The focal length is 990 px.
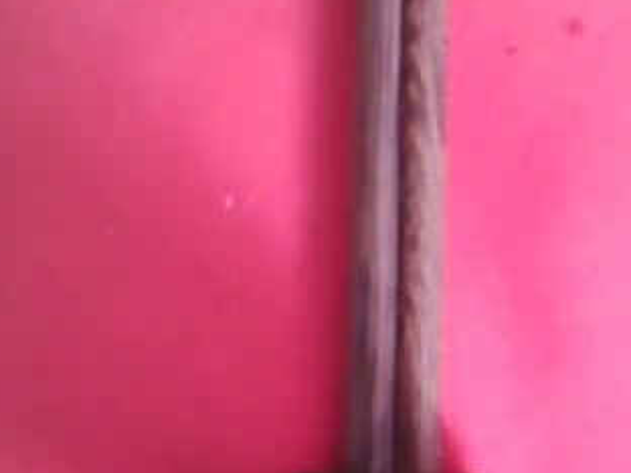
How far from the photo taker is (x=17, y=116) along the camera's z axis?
0.394ft

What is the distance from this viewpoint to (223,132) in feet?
0.402

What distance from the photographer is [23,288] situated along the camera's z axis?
12.2cm

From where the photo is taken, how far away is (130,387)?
12.3cm

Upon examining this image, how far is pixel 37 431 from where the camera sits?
4.83 inches

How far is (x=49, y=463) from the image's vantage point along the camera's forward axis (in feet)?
0.403

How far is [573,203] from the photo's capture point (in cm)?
11.8

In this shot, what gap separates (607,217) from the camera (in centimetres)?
11.8

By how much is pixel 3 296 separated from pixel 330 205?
40 mm

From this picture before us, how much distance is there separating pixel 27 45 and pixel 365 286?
4.8cm

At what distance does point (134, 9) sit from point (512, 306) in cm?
5.7

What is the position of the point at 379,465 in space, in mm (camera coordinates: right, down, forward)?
(8, 28, 121)

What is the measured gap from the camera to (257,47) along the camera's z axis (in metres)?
0.121

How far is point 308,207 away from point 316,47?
1.9 cm

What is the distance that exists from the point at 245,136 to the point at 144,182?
0.53 inches

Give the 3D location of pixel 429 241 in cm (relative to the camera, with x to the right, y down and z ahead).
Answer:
(1.4, 0.1, 11.9)

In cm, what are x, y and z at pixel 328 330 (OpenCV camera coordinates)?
(0.2, 1.2, 12.3)

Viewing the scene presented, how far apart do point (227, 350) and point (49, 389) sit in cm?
2.2
